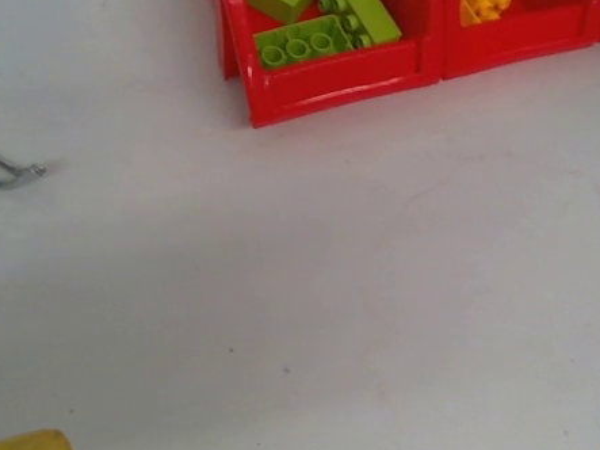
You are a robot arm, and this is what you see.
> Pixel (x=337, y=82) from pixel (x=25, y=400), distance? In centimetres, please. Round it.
22
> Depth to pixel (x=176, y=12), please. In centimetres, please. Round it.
35
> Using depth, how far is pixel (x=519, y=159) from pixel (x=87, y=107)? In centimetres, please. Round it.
26
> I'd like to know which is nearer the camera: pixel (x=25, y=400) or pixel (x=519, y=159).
pixel (x=25, y=400)
